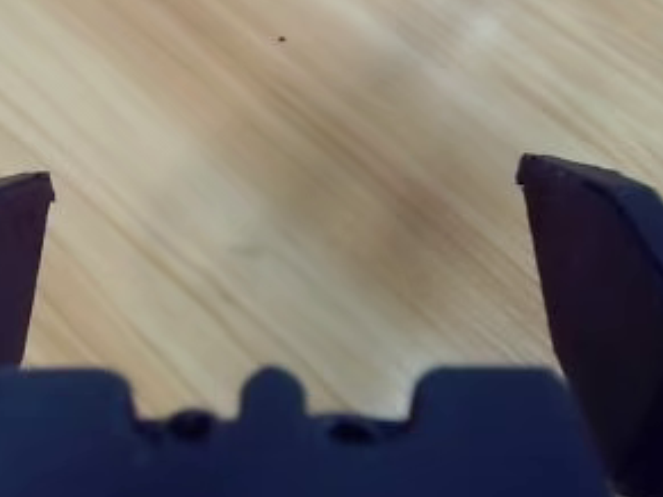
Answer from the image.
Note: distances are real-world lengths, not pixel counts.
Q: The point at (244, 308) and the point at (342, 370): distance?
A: roughly 45 mm
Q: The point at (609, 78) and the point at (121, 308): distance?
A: roughly 215 mm
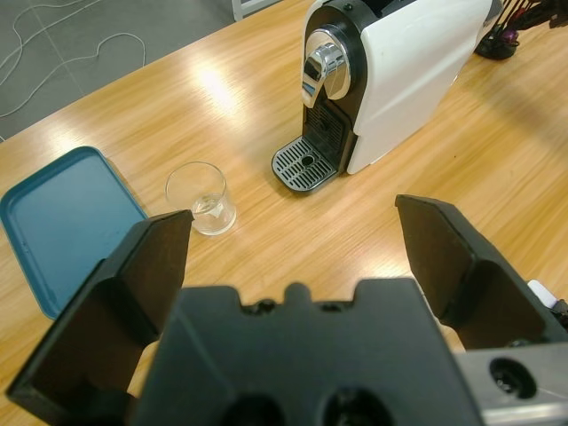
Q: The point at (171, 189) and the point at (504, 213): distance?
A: roughly 476 mm
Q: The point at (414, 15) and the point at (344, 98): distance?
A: roughly 89 mm
